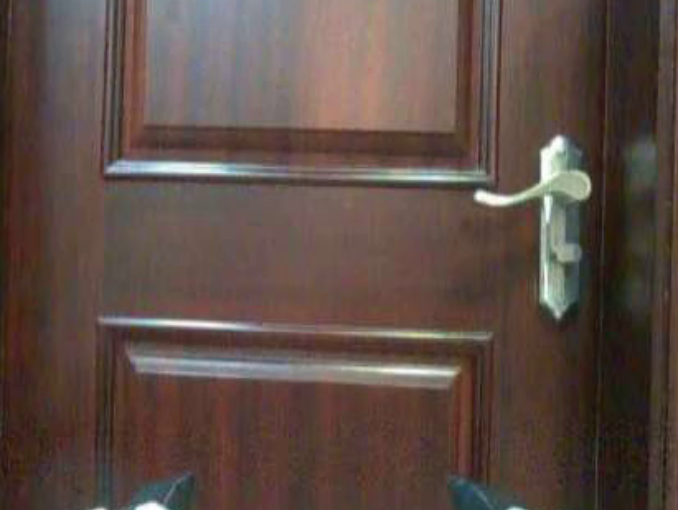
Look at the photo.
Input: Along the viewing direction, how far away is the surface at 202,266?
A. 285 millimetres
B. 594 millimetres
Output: B
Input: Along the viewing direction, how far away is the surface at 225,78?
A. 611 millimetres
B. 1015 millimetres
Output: A
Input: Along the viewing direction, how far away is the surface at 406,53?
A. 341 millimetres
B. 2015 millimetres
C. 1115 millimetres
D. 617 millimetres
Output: D
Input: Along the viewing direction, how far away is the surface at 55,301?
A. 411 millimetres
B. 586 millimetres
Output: B
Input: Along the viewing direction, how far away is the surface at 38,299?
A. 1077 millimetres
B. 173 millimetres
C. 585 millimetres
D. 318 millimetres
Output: C
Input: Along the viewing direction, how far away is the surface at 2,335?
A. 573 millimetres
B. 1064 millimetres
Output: A
